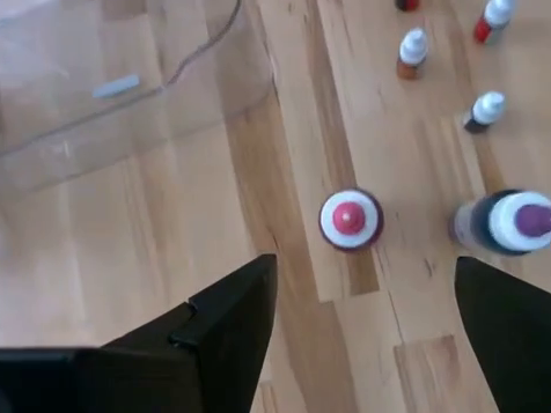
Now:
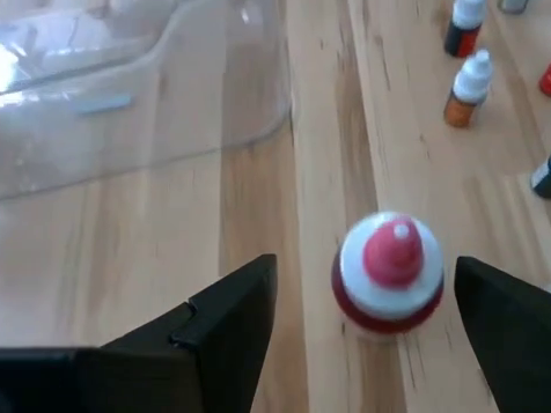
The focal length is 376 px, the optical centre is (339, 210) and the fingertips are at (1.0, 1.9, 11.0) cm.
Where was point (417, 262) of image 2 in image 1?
[363, 224]
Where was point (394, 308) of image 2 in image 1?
[353, 242]
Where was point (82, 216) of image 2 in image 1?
[132, 185]
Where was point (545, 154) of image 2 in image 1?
[473, 98]
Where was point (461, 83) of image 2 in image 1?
[404, 53]
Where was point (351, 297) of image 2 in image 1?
[329, 239]
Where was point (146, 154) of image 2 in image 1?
[166, 129]
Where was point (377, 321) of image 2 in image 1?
[346, 248]
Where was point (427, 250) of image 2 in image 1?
[367, 212]
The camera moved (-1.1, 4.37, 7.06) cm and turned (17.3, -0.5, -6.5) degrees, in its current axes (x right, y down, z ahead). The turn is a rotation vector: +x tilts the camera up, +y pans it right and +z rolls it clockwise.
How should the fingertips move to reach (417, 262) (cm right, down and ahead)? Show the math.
Match in image 1: (363, 224)
Lens distortion: small
Corrected for the turn = (363, 224) rotated by (-17.3, 0.5, 6.5) degrees = (359, 346)
Shift in y = 346 - 262 = 84 px
Pixels from centre = 346 - 210 = 136 px
Depth = (focal length * move down - pixels from centre * move ahead) / shift = (376 * 4.37 - 136 * 7.06) / 84 = (1643.12 - 960.16) / 84 = 682.96 / 84 = 8.1 cm
Right of the camera = (x - centre x) * depth / focal length = (417 - 339) * 8.1 / 376 = 1.7 cm
Down from the camera = (y - centre y) * depth / focal length = (262 - 210) * 8.1 / 376 = 1.1 cm
From the fingertips = (right, down, depth) - fingertips = (1.7, 1.1, 8.1) - (1.0, 1.9, 11.0) = (0.7, -0.8, -2.9) cm
Between the fingers? maybe
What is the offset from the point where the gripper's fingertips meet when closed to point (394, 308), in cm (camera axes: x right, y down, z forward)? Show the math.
Match in image 1: (353, 242)
Lens distortion: small
Corrected for the turn = (353, 242) rotated by (-17.3, 0.5, 6.5) degrees = (347, 365)
Shift in y = 365 - 308 = 57 px
Pixels from centre = 365 - 210 = 155 px
Depth = (focal length * move down - pixels from centre * move ahead) / shift = (376 * 4.37 - 155 * 7.06) / 57 = (1643.12 - 1094.3) / 57 = 548.82 / 57 = 9.6 cm
Right of the camera = (x - centre x) * depth / focal length = (394 - 339) * 9.6 / 376 = 1.4 cm
Down from the camera = (y - centre y) * depth / focal length = (308 - 210) * 9.6 / 376 = 2.5 cm
From the fingertips = (right, down, depth) - fingertips = (1.4, 2.5, 9.6) - (1.0, 1.9, 11.0) = (0.4, 0.6, -1.4) cm
Between the fingers? yes
